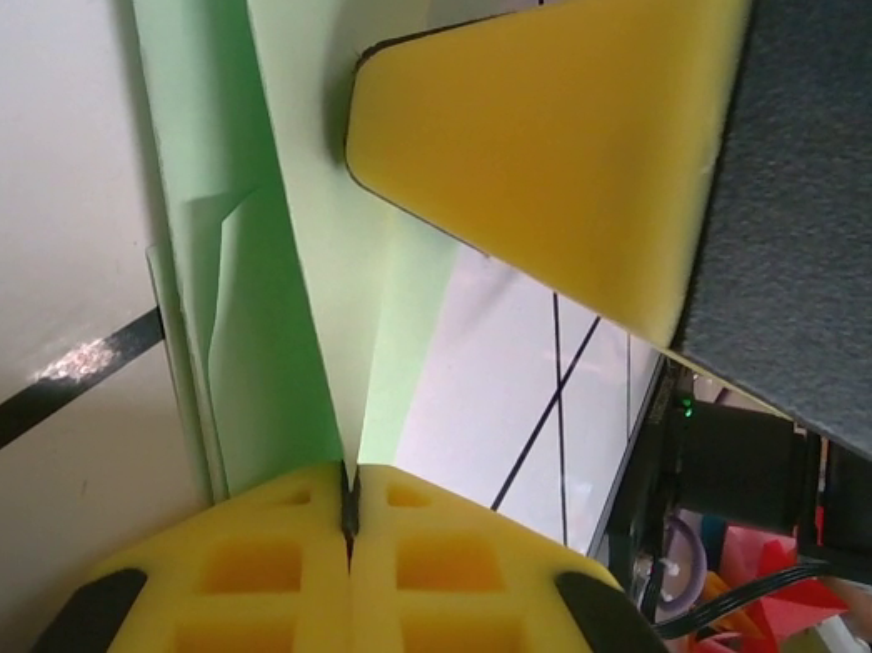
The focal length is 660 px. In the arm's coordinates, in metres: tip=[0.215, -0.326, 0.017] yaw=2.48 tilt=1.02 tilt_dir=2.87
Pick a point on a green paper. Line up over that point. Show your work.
Green paper: pixel (249, 373)
Where the gripper would land: (294, 479)
Error right in the picture ~ -0.012 m
Error up in the picture ~ 0.021 m
Picture right, in the arm's axes = (cos(yaw), sin(yaw)) = (cos(2.48), sin(2.48)) = (-0.789, 0.614)
Picture up, in the arm's axes = (-sin(yaw), cos(yaw)) = (-0.614, -0.789)
Move = error right * picture right + error up * picture up = -0.012 * (-0.789, 0.614) + 0.021 * (-0.614, -0.789) = (-0.003, -0.024) m
Goal = tip + move = (0.215, -0.326) + (-0.003, -0.024) = (0.212, -0.350) m
Distance to move = sqrt((-0.003)**2 + (-0.024)**2) = 0.024 m
Lined up before the move (within 0.02 m)? 0.024 >= 0.02, so no
